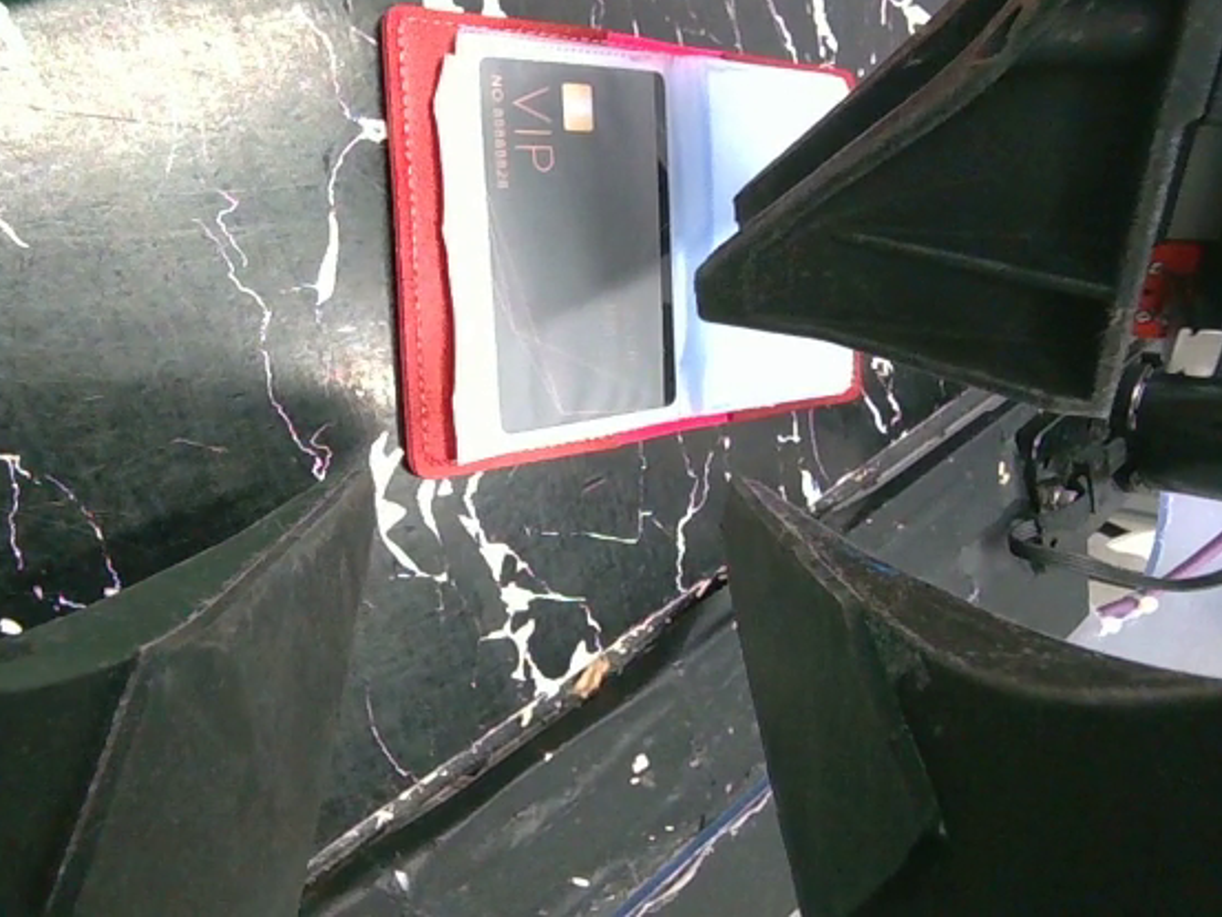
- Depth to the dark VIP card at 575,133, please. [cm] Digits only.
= 20.6
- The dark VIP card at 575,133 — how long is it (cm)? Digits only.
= 8.5
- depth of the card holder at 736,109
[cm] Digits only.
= 23.7
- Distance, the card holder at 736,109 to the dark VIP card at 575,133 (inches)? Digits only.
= 2.2
